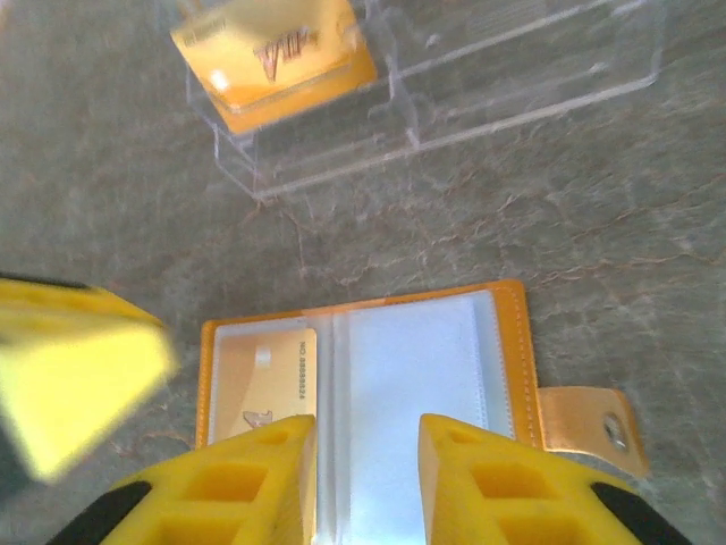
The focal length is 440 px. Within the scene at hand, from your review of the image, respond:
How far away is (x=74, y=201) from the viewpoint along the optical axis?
0.34 meters

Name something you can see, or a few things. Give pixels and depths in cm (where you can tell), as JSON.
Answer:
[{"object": "gold credit card", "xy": [267, 380], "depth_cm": 20.4}, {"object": "orange card holder", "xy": [516, 341], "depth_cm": 16.4}, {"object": "clear acrylic stand", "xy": [511, 68]}]

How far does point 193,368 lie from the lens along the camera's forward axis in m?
0.24

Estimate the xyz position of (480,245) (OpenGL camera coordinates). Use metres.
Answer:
(0.047, 0.010, -0.186)

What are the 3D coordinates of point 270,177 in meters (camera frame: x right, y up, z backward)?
(-0.055, 0.051, -0.250)

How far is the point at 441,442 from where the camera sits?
7.7 cm

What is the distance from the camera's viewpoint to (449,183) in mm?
199

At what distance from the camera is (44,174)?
1.210 ft

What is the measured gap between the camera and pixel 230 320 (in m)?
0.23

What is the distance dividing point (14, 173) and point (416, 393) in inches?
16.68

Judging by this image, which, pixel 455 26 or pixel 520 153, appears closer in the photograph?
pixel 520 153

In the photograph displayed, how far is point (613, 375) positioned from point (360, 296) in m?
0.10

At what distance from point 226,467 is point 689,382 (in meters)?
0.15

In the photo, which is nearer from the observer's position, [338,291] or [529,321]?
[529,321]

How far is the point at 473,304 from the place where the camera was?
0.17 m

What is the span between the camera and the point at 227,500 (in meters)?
0.07

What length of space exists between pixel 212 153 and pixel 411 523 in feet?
0.76

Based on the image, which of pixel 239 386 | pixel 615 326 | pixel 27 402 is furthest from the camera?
pixel 239 386
